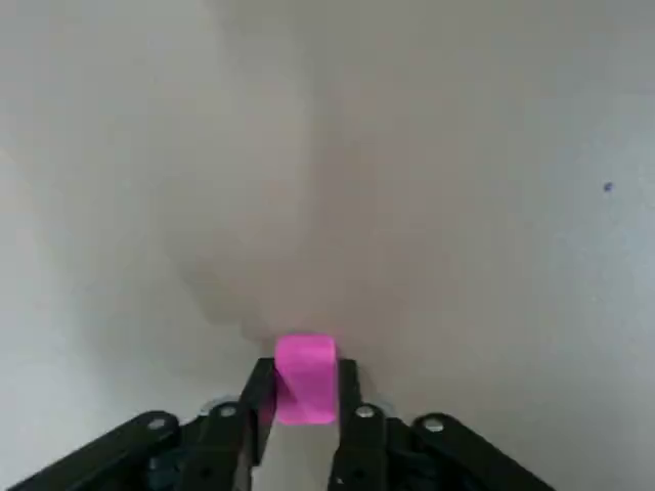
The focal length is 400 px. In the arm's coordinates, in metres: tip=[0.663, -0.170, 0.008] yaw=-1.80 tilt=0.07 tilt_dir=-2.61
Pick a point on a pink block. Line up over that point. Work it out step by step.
Pink block: pixel (305, 357)
Where the gripper would land: (308, 379)
Offset right in the image: about -0.001 m
Offset up in the image: about 0.012 m
Image right, in the arm's axes = (cos(yaw), sin(yaw)) = (cos(-1.80), sin(-1.80)) = (-0.227, -0.974)
Image up, in the arm's axes = (-sin(yaw), cos(yaw)) = (0.974, -0.227)
Move = offset right * image right + offset up * image up = -0.001 * (-0.227, -0.974) + 0.012 * (0.974, -0.227) = (0.012, -0.002) m
New position = tip + move = (0.663, -0.170) + (0.012, -0.002) = (0.675, -0.172) m
Distance to move = sqrt(0.012^2 + (-0.002)^2) = 0.012 m
Lined up before moving (within 0.02 m)? 0.012 < 0.02, so yes
